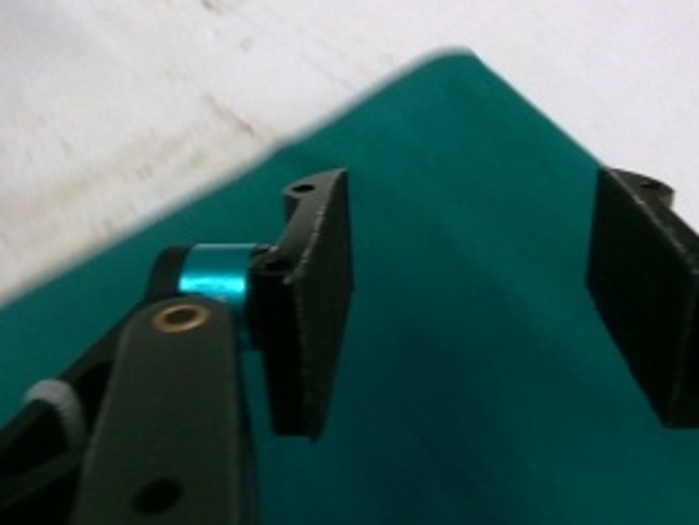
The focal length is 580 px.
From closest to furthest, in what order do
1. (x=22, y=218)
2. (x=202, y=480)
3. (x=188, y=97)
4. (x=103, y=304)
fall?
(x=202, y=480) → (x=103, y=304) → (x=22, y=218) → (x=188, y=97)

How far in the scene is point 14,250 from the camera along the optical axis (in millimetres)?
188

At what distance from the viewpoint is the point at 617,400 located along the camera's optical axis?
0.453ft

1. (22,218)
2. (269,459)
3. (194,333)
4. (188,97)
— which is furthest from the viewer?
(188,97)

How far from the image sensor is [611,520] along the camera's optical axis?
0.132 meters

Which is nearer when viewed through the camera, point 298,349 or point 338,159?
point 298,349

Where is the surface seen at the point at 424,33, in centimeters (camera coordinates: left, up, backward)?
(-3.1, 9.3, -23.2)

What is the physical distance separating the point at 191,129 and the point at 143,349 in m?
0.154

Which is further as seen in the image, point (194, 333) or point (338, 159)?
point (338, 159)

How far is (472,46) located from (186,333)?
19.2cm

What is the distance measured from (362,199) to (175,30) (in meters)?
0.117

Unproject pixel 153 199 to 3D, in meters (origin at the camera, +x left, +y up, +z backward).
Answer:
(0.061, 0.020, -0.195)

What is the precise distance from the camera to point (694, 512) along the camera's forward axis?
0.408ft

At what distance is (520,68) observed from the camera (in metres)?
0.218

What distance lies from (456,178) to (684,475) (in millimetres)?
107

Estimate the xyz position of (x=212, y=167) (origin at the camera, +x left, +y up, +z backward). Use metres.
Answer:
(0.045, 0.032, -0.201)

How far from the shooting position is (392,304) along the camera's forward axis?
0.161m

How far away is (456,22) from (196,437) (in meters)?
0.219

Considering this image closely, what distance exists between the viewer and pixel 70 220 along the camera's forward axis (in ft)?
0.633

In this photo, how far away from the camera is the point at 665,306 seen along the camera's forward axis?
77mm

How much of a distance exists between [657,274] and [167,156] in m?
0.168

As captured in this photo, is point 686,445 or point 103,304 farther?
point 103,304

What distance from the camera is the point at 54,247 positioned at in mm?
188
